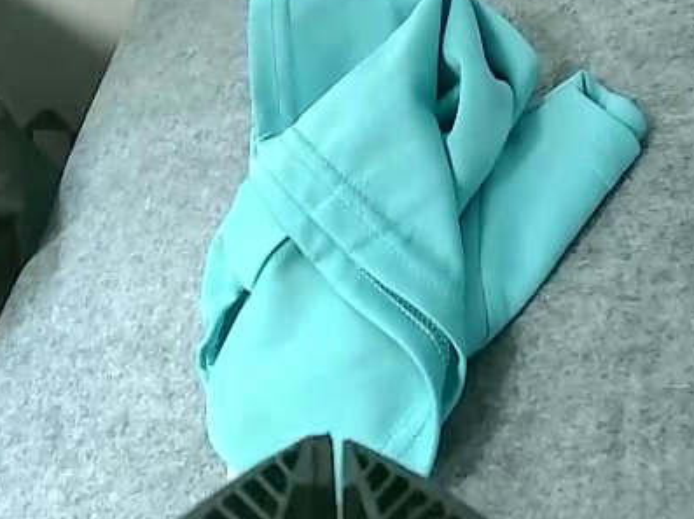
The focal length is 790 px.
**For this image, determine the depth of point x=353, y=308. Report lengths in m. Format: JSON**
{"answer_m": 0.262}

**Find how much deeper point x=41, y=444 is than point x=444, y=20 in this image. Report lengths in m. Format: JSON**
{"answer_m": 0.095}

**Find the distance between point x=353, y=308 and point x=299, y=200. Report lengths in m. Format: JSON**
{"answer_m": 0.046}

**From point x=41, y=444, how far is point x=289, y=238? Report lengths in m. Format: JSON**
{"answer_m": 0.193}

